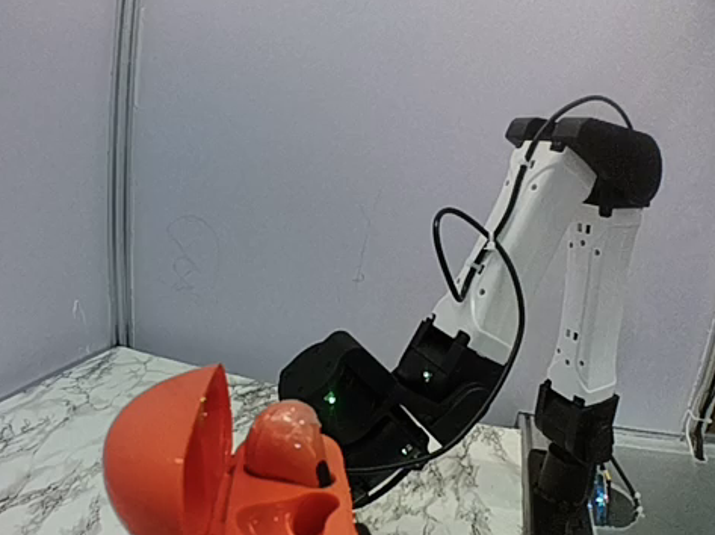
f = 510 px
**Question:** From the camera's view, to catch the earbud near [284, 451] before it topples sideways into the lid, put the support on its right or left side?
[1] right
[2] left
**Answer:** 2

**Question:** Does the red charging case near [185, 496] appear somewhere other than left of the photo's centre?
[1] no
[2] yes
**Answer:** 1

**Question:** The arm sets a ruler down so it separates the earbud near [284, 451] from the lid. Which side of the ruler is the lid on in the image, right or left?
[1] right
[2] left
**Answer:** 2

